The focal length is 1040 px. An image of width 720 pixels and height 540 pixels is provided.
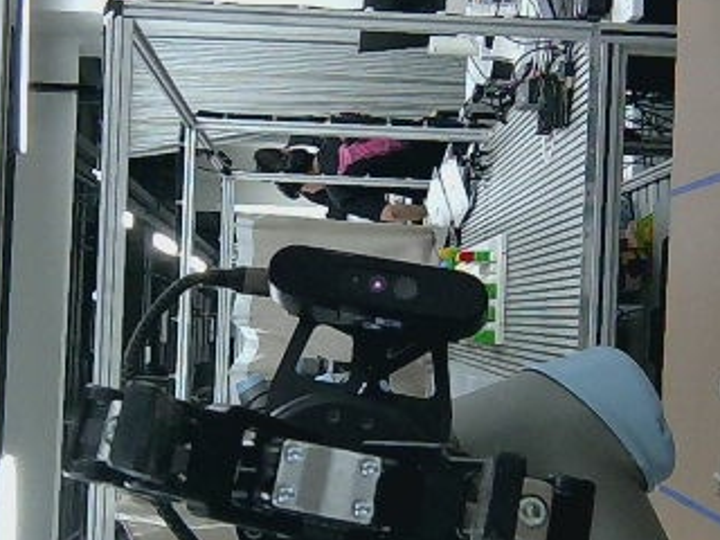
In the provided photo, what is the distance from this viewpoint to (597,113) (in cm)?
196.3

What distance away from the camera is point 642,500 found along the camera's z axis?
48.1cm

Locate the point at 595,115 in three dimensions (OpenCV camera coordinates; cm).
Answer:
(43.6, -28.5, 196.2)

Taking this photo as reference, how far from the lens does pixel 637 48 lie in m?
1.966

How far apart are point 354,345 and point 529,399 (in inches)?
4.86

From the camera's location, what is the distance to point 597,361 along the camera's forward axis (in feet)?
1.718

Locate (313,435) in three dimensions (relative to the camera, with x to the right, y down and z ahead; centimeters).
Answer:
(-1.6, 5.7, 35.6)

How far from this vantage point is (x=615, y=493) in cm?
47.4

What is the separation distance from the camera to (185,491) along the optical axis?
0.337 metres

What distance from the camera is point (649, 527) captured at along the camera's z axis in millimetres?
471

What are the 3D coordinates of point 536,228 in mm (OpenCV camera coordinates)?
(400, -93, 2377)

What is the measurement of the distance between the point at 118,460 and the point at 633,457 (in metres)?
0.263

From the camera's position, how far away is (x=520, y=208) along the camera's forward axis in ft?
8.449

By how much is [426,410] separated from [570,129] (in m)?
1.777

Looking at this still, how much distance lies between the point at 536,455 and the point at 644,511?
55 mm

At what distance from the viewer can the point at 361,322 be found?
1.343ft
